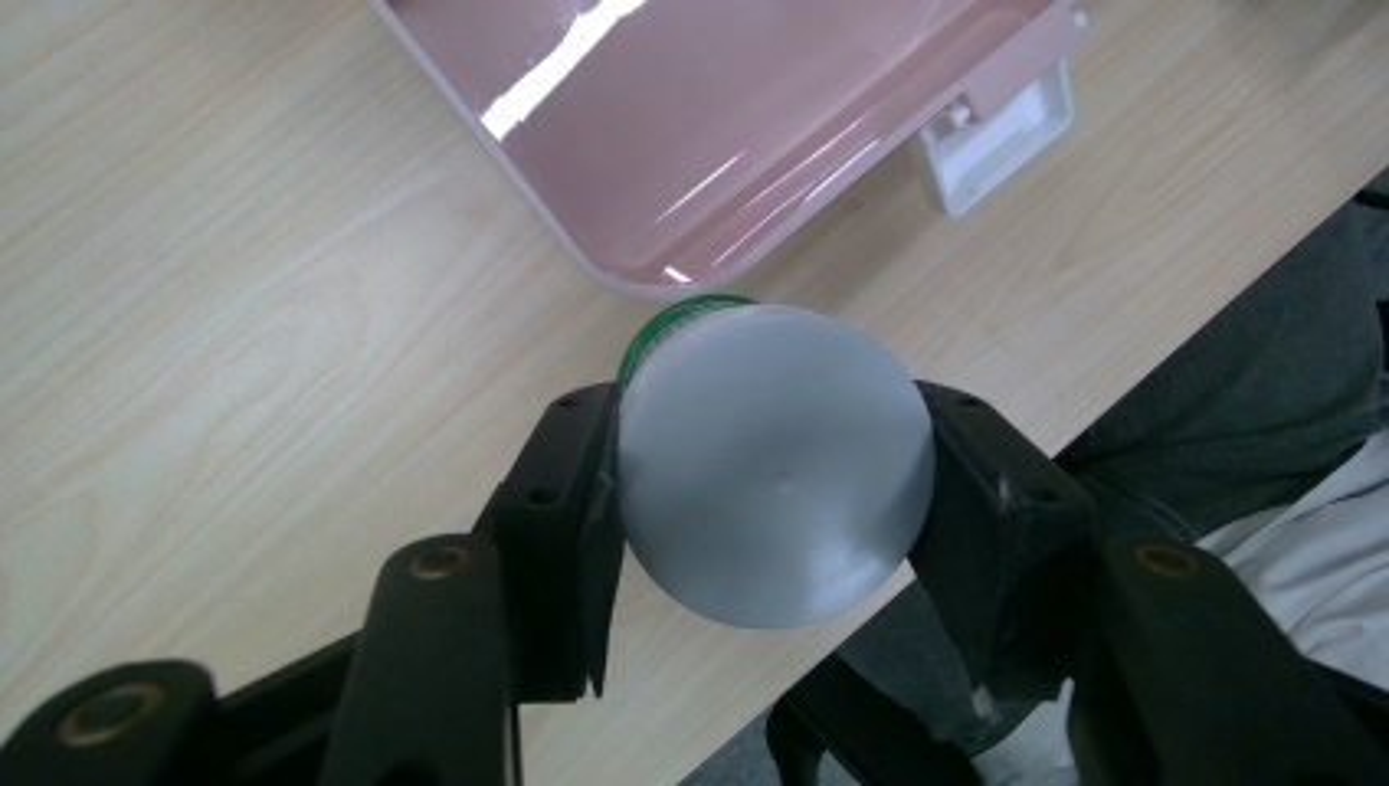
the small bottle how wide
My estimate is 4 centimetres.
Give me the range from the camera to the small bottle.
Looks like 9 centimetres.
